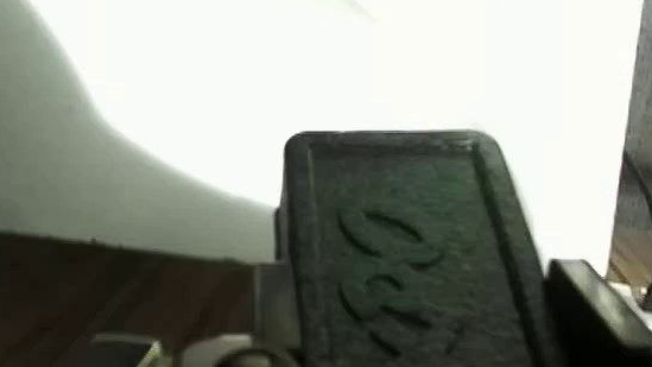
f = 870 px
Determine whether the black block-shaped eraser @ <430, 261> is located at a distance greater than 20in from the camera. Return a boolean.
False

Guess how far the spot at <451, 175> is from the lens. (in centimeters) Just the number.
18.3

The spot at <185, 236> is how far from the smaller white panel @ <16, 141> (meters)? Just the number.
0.088

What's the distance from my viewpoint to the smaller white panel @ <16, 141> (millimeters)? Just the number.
380

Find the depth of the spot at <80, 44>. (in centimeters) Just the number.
38.0

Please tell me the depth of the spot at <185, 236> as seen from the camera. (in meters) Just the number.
0.371

